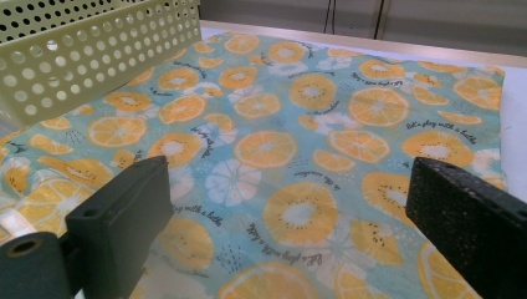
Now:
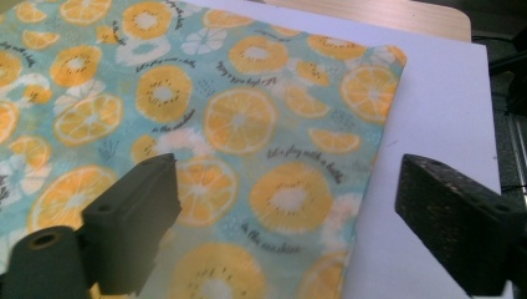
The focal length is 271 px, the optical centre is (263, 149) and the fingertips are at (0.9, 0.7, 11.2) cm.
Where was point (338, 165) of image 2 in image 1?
[470, 131]
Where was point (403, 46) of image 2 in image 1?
[498, 66]
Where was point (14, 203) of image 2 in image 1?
[220, 146]
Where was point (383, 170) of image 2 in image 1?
[507, 142]
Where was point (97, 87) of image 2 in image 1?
[257, 89]
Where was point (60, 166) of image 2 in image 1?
[244, 129]
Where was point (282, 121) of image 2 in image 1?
[414, 106]
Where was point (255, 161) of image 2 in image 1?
[397, 130]
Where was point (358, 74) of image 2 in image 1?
[466, 81]
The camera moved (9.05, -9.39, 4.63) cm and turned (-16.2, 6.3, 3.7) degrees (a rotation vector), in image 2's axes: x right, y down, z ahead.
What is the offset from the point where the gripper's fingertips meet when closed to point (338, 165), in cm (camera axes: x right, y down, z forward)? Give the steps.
Same point in image 1: (470, 131)
Lens distortion: small
Corrected for the turn = (470, 131) rotated by (16.2, -6.3, -3.7) degrees = (434, 42)
Parallax in y = 42 - 165 = -123 px
Pixels from centre = 42 - 149 = -107 px
Depth = (focal length · move down - pixels from centre · move ahead) / parallax = (271 · (-9.39) - (-107) · 4.63) / (-123) = (-2544.69 - (-495.41)) / (-123) = -2049.28 / (-123) = 16.7 cm
Right of the camera = (x - centre x) · depth / focal length = (338 - 263) · 16.7 / 271 = 4.6 cm
Down from the camera = (y - centre y) · depth / focal length = (165 - 149) · 16.7 / 271 = 1.0 cm
From the fingertips = (right, down, depth) - fingertips = (4.6, 1.0, 16.7) - (0.9, 0.7, 11.2) = (3.7, 0.3, 5.5) cm
Between the fingers? no
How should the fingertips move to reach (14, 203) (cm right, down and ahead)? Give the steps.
Same point in image 1: (220, 146)
Lens distortion: small
Corrected for the turn = (220, 146) rotated by (16.2, -6.3, -3.7) degrees = (183, 70)
Parallax in x = 183 - 14 = 169 px
Pixels from centre = 183 - 263 = -80 px
Depth = (focal length · move right - pixels from centre · move ahead) / parallax = (271 · 9.05 - (-80) · 4.63) / 169 = (2452.55 - (-370.4)) / 169 = 2822.95 / 169 = 16.7 cm
Right of the camera ≈ -15.5 cm
Down from the camera ≈ 3.4 cm
From the fingertips = (right, down, depth) - fingertips = (-15.5, 3.4, 16.7) - (0.9, 0.7, 11.2) = (-16.4, 2.7, 5.5) cm
Between the fingers? no
